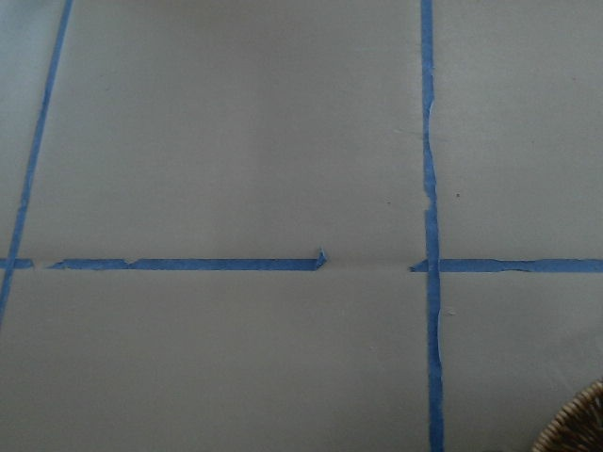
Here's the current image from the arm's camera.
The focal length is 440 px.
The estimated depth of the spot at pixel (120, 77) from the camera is forty-six centimetres.
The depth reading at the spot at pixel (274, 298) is thirty-six centimetres.
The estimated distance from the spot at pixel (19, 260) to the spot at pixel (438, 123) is forty-one centimetres.
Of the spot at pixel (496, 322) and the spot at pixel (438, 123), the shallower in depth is the spot at pixel (496, 322).
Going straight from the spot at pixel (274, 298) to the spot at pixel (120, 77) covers twenty-nine centimetres.
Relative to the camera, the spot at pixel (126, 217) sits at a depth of forty-one centimetres.
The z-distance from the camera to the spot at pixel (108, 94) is forty-six centimetres.
